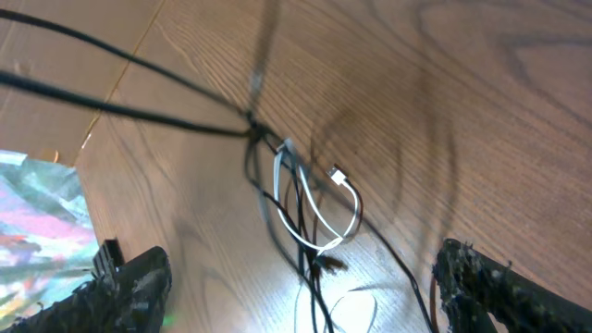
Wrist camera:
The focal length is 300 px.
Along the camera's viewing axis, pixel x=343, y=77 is 39.1 centimeters out.
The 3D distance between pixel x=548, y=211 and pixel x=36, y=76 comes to 94.4 centimeters.
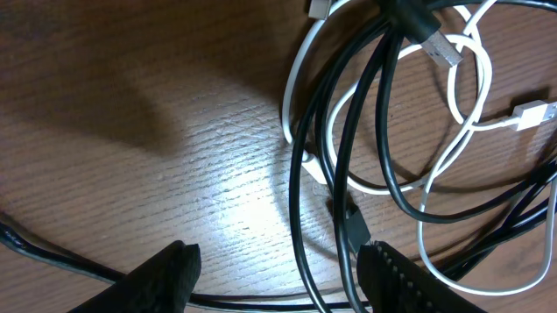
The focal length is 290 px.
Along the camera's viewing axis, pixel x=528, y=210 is 18.1 centimeters out.
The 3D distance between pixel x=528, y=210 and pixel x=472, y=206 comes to 4.2 centimeters.
